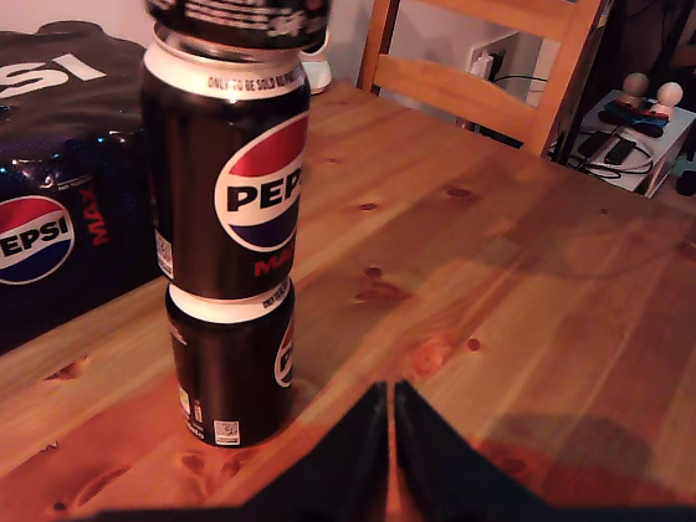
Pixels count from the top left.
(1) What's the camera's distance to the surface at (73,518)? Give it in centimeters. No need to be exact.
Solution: 29 cm
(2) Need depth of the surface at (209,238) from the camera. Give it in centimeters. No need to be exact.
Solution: 24 cm
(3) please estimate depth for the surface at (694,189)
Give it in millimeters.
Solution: 2268 mm
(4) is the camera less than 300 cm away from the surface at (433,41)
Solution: yes
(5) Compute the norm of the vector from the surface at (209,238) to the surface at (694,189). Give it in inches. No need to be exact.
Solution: 99 in
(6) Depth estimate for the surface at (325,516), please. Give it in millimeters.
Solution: 69 mm
